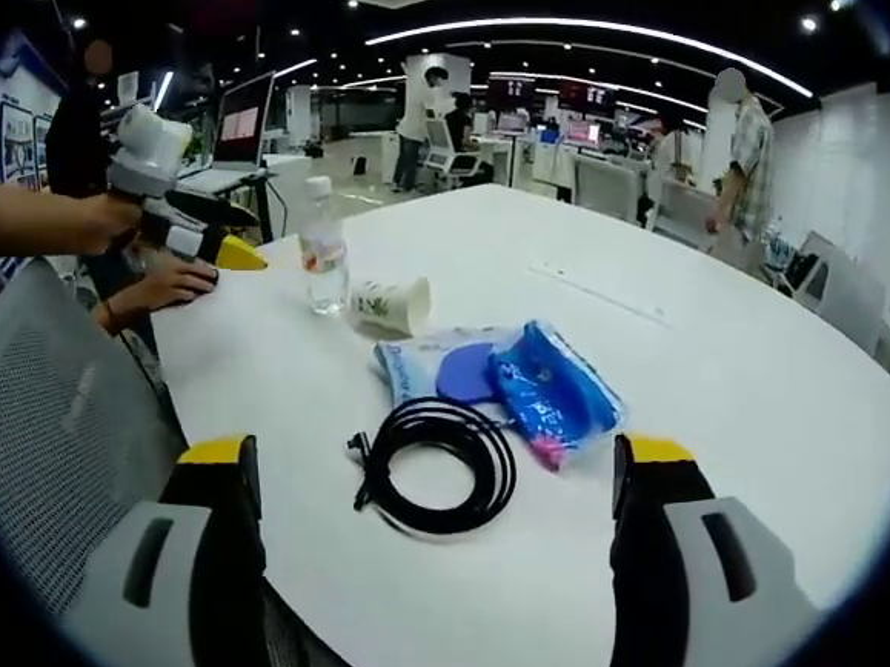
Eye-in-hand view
Prompt: Using depth, how far is the blue plastic packet seen at (555, 397) from the paper cup seen at (394, 306)? Answer in mm.
Response: It's about 197 millimeters.

Prompt: Which of these two is further from the camera: the blue plastic packet seen at (555, 397), the paper cup seen at (394, 306)?
Response: The paper cup, by depth.

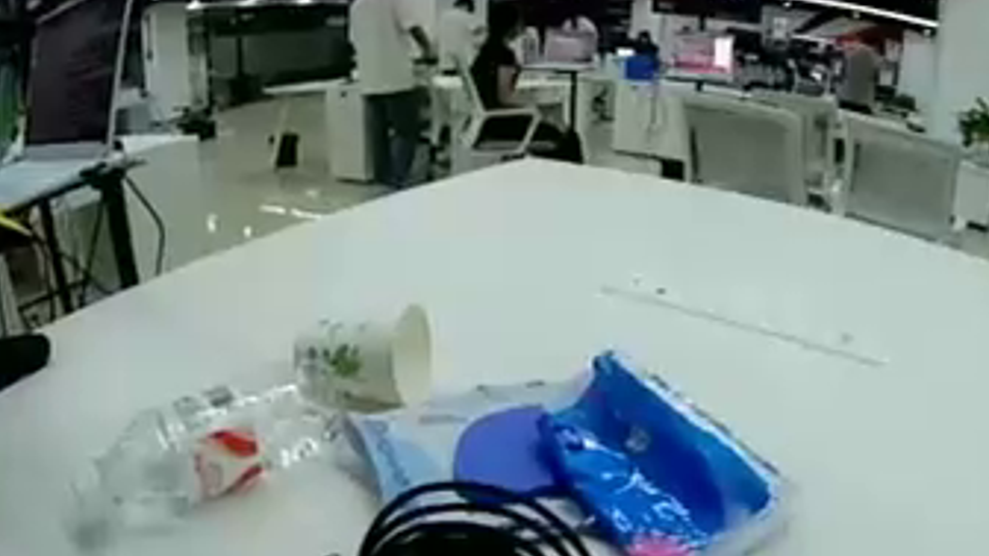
Prompt: Using depth, how far is the bottle seen at (201, 445) from the blue packet seen at (681, 495)? Answer in mm.
Response: It's about 267 millimeters.

Prompt: Which of these two is further from the camera: the bottle seen at (201, 445), the paper cup seen at (354, 363)?
Response: The paper cup, by depth.

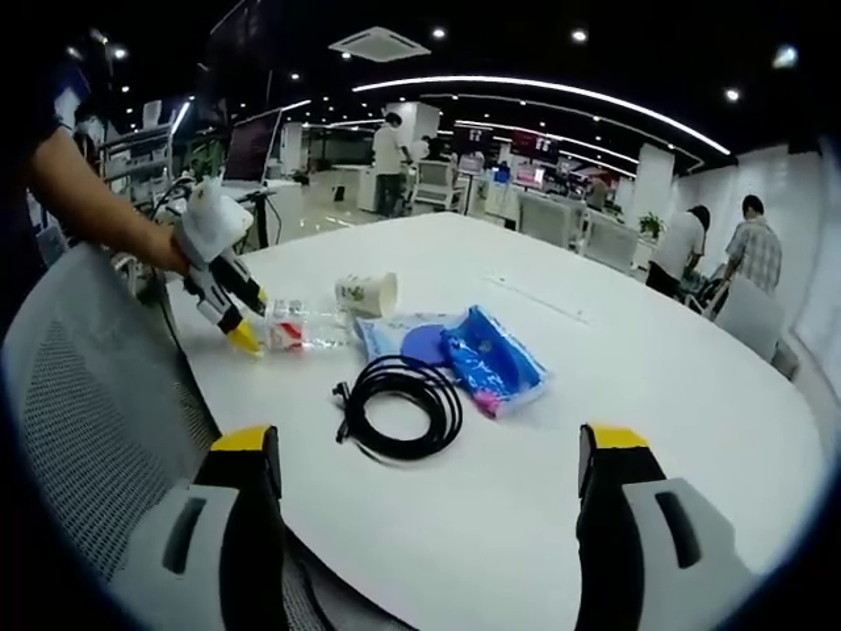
Prompt: Using depth, how far is the paper cup seen at (365, 295) from the bottle seen at (293, 325)? Answer in mm.
Response: It's about 121 millimeters.

Prompt: Which of these two is further from the camera: the bottle seen at (293, 325), the paper cup seen at (365, 295)?
Response: The paper cup, by depth.

